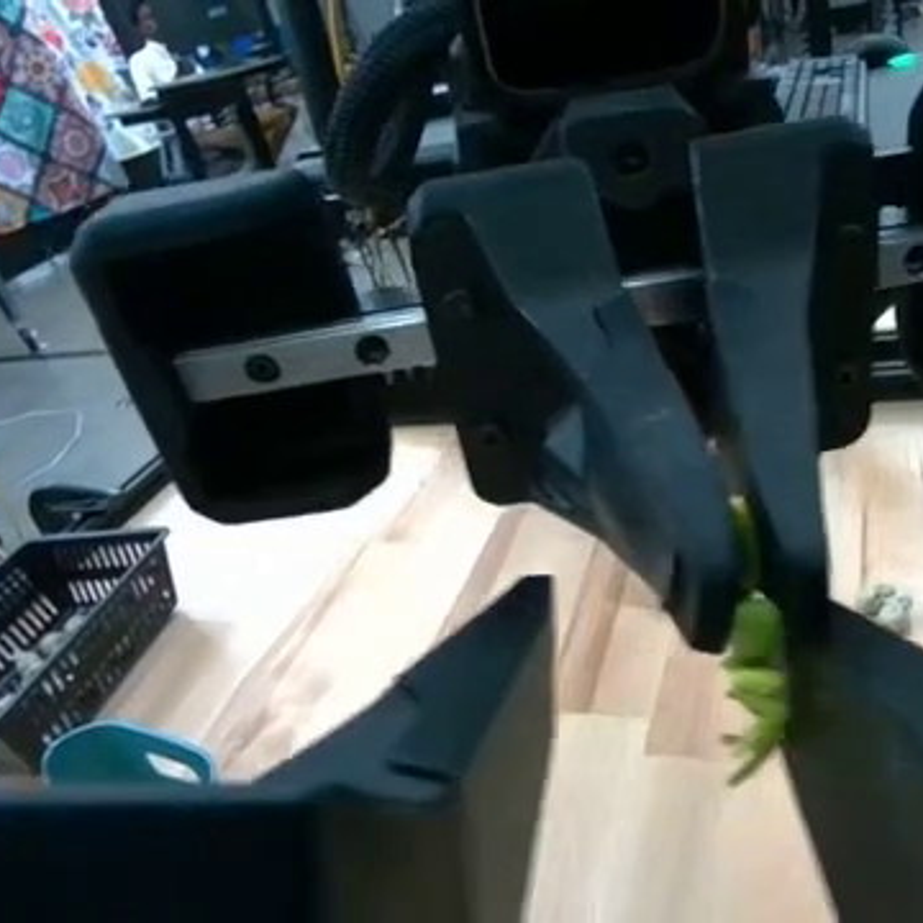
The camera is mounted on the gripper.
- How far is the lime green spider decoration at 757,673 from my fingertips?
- About 1.9 centimetres
